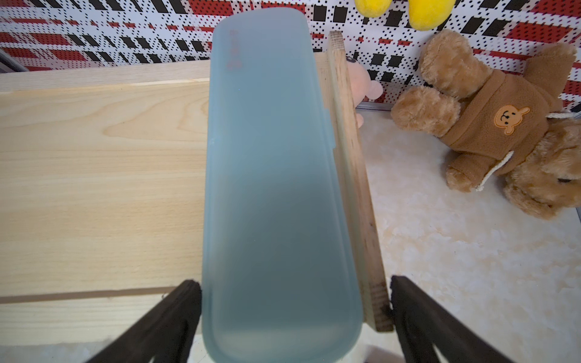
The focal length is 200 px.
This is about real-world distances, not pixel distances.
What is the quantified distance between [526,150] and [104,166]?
1.635ft

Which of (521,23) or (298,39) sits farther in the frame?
(521,23)

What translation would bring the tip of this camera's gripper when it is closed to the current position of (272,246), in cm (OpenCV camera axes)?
(-1.0, -1.8, 1.0)

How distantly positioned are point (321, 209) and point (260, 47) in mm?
117

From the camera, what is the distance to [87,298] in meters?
0.117

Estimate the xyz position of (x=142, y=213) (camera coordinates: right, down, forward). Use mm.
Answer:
(-102, 22, 139)

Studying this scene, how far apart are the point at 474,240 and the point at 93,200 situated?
477mm

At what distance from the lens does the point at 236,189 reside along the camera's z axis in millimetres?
116

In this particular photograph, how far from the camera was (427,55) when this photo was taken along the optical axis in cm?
30.5

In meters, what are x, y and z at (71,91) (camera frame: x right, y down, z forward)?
(-0.192, -0.071, 0.176)

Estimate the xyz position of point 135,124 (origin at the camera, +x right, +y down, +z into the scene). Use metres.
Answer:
(-0.127, -0.041, 0.165)

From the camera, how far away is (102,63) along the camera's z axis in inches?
17.31

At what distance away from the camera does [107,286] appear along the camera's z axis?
4.81 inches

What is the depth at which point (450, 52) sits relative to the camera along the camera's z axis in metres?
0.290

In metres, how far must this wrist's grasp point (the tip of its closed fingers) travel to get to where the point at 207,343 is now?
0.042

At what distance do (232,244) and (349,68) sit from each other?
339mm

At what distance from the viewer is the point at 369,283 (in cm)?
9.4

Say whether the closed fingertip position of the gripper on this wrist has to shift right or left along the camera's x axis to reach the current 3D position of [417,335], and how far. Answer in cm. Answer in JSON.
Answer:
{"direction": "right", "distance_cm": 4.9}

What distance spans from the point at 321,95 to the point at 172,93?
129 millimetres

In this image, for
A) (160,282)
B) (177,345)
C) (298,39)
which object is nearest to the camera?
(177,345)

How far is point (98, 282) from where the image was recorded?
12.3cm

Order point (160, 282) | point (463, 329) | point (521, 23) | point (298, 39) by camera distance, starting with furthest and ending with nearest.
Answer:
point (521, 23), point (298, 39), point (160, 282), point (463, 329)

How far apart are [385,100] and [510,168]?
0.231 meters

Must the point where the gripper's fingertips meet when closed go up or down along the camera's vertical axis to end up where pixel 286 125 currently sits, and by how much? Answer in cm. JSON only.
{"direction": "up", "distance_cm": 8.2}

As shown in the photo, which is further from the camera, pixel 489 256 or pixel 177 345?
pixel 489 256

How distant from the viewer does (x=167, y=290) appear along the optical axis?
0.389ft
